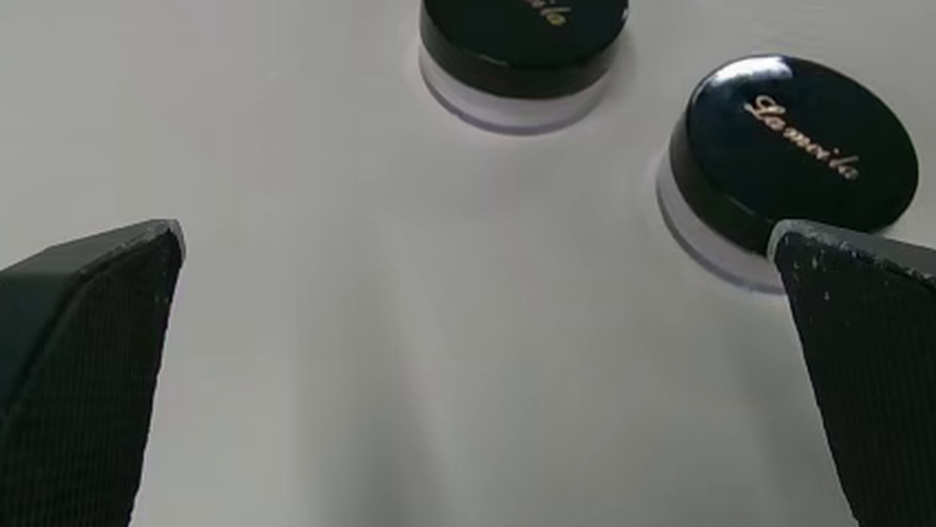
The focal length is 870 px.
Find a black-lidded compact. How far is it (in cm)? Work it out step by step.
Pixel: (780, 138)
Edge pixels: (668, 226), (882, 101)
Span in pixels = √((882 - 668)² + (226 - 101)²) = 248 px
Real span ≈ 5.6 cm
Distance = focal length × real span / span in pixels = 870 × 5.6 / 248 = 19.6 cm
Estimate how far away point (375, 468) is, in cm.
17.2
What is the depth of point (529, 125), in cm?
21.5
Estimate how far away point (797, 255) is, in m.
0.098
